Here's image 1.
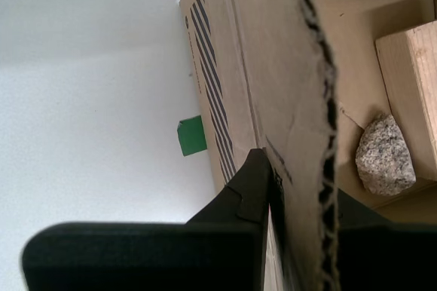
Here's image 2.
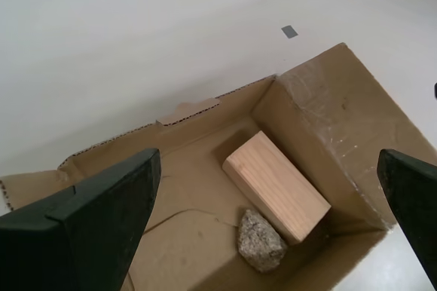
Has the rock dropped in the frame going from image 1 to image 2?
Yes.

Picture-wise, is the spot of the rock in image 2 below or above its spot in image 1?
Below.

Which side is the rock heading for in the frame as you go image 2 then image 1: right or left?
Right.

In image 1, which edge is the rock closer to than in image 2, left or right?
Right.

